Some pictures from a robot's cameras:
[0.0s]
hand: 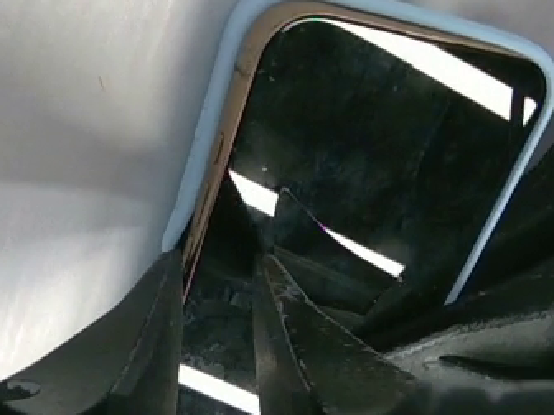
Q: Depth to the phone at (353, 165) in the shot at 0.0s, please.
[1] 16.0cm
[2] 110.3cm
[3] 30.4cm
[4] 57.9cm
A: [1]
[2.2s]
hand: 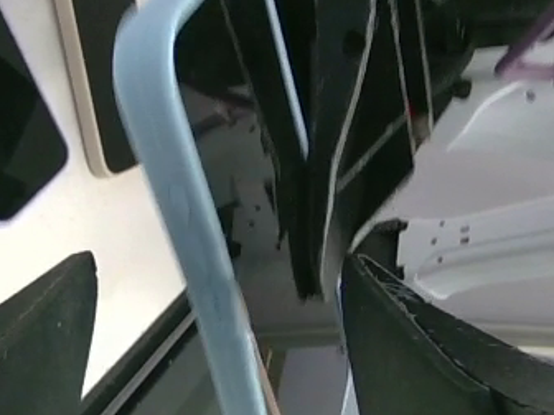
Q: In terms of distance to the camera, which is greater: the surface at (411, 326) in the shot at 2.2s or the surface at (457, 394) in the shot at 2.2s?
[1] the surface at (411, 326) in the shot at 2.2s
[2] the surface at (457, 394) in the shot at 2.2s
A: [1]
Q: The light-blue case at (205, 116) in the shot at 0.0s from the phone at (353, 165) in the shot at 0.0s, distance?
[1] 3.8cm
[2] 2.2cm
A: [1]
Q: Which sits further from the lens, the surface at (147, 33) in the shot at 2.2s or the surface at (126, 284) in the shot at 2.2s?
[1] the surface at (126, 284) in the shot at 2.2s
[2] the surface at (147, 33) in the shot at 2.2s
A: [1]
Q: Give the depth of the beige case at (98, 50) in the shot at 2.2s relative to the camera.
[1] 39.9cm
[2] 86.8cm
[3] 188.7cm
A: [1]
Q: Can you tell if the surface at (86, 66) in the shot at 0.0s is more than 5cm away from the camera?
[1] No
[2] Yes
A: [2]
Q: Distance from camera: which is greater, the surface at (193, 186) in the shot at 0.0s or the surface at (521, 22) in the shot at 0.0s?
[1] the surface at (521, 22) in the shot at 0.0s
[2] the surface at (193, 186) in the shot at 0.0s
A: [1]
